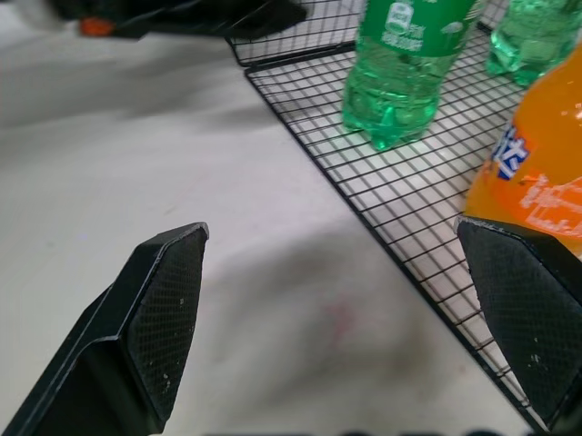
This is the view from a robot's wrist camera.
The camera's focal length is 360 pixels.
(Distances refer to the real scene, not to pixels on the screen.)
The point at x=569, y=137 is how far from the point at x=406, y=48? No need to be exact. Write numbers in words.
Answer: Four inches.
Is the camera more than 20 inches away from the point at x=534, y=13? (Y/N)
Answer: N.
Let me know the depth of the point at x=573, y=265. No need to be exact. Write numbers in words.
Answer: Three inches.
